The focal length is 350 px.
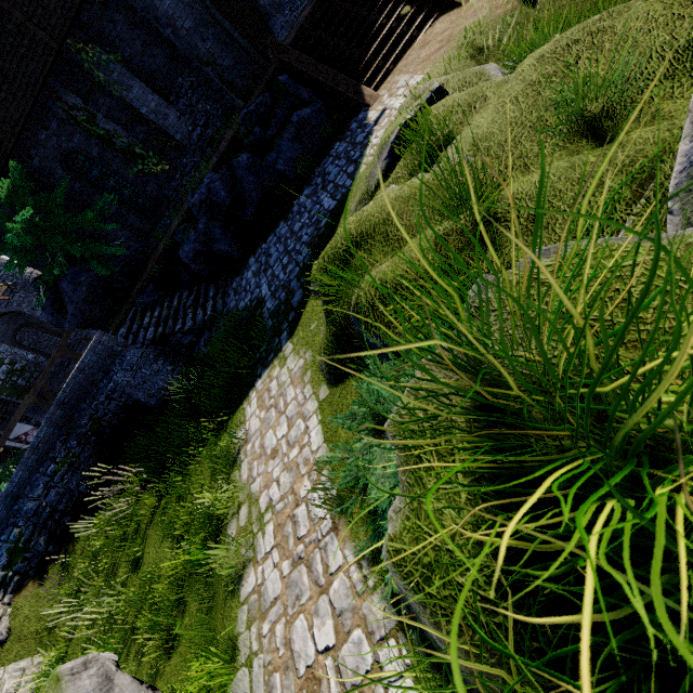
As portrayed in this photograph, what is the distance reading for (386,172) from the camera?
644cm

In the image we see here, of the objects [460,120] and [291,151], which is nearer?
[460,120]

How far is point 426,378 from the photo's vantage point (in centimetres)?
141

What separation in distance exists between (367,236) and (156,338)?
9189 millimetres

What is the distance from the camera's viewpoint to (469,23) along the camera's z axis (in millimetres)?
7949

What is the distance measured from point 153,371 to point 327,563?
9549mm

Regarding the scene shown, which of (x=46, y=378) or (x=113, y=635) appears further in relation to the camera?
(x=46, y=378)

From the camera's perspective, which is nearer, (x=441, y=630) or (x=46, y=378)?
(x=441, y=630)

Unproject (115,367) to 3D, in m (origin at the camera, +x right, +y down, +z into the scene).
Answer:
(-7.28, 0.67, 10.91)

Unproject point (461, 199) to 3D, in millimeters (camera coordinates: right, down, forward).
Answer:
(1254, -1595, 3768)

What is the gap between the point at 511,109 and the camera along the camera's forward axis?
152 inches

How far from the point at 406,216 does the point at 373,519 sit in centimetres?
333

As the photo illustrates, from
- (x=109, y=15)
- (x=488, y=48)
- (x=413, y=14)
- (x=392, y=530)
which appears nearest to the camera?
(x=392, y=530)

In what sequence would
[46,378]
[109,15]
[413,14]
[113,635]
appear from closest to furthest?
[113,635] < [413,14] < [109,15] < [46,378]

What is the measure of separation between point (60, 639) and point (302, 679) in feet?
30.9

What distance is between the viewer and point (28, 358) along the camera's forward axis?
2691 cm

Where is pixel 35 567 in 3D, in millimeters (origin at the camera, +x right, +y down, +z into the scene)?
(-9328, 6635, 10383)

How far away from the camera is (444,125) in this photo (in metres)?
5.36

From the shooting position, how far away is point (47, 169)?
14898 mm

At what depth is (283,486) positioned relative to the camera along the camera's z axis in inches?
188

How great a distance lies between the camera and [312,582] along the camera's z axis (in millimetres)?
3609

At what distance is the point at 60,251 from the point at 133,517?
35.1 ft

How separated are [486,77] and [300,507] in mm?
7251
